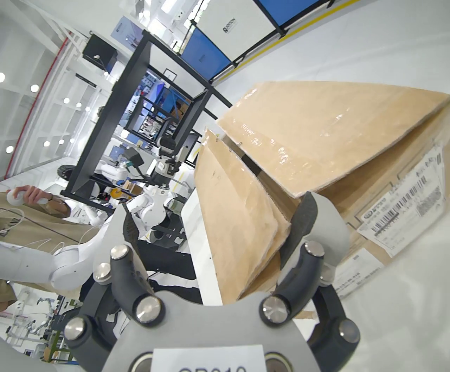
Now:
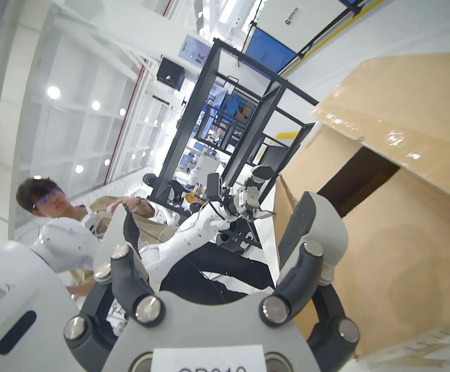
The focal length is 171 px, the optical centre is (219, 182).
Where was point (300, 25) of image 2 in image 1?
[236, 35]
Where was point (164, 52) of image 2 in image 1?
[94, 28]
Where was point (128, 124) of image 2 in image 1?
[42, 103]
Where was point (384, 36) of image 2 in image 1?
[301, 60]
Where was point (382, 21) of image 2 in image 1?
[302, 47]
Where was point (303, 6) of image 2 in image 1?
[239, 18]
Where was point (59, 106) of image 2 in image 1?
out of view
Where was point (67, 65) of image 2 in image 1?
out of view
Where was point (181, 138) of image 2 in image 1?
[104, 127]
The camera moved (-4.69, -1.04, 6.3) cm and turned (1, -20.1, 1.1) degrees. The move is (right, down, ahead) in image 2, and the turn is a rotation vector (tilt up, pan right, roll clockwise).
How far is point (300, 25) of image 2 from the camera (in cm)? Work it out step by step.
In image 1: (236, 35)
Lens distortion: too large to triangulate
Depth by eye ≈ 226.0 cm
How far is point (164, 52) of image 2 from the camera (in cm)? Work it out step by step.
In image 1: (94, 28)
Lens distortion: too large to triangulate
Depth by eye ≈ 284.2 cm
